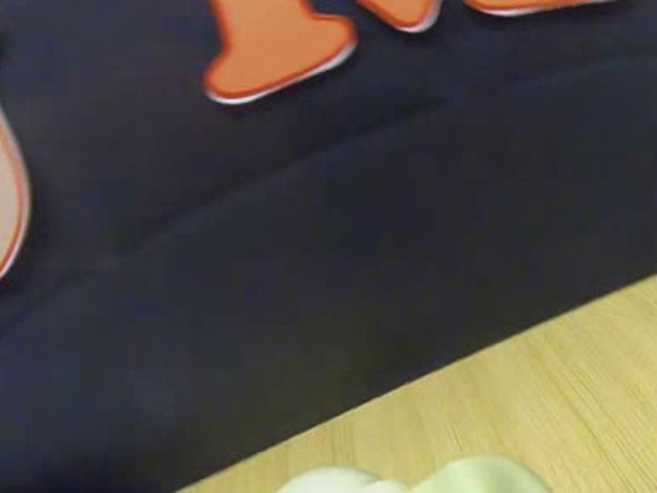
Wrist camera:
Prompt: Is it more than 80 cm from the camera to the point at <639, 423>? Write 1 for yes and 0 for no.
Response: 0

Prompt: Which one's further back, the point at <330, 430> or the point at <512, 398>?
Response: the point at <330, 430>

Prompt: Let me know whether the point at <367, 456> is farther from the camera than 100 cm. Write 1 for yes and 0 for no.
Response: 0

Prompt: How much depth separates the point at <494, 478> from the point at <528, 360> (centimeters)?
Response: By about 37.4 cm.

